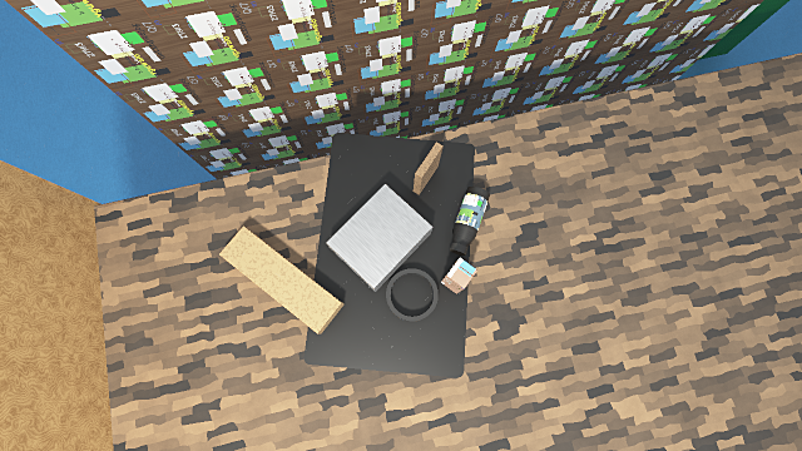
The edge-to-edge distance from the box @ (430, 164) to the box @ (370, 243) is 0.04m.
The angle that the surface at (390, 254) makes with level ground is 0°.
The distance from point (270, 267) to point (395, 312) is 0.23m.
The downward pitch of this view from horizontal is 77°.
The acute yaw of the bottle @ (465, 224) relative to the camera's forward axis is 19°.
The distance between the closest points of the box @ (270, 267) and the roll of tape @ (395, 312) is 0.08m.
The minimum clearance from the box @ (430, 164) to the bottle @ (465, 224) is 0.07m.
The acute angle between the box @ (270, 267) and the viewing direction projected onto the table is 55°.
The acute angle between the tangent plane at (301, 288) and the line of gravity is 90°.
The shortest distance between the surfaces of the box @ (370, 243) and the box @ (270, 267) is 0.05m.
